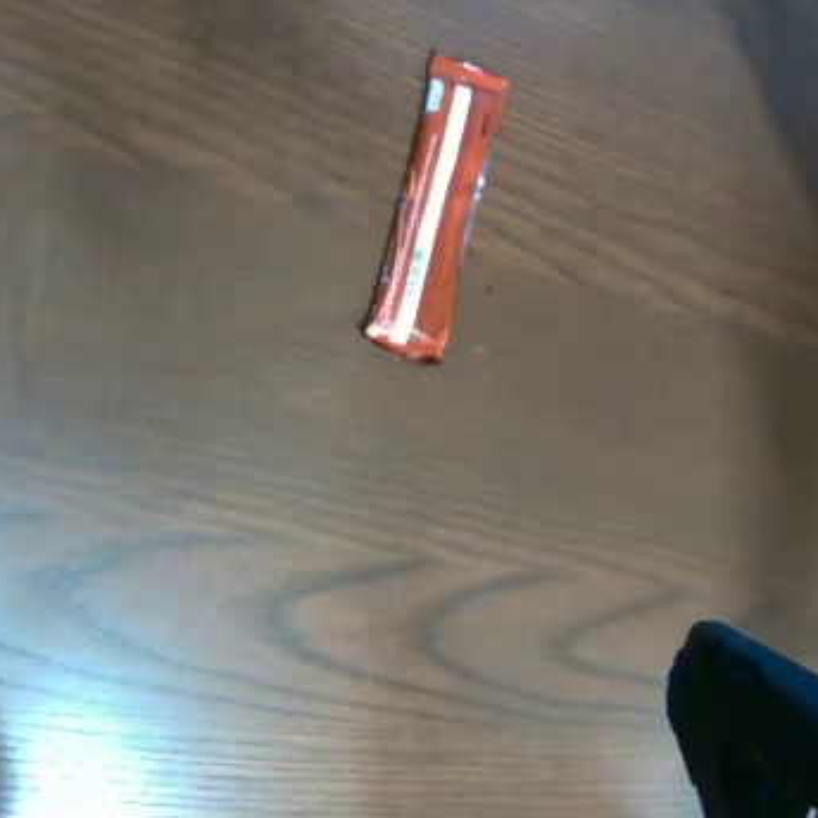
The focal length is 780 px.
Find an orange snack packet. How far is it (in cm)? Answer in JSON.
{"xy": [412, 317], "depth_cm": 44.2}
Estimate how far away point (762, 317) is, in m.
0.532
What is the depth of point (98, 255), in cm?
39.2
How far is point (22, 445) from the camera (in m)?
0.382
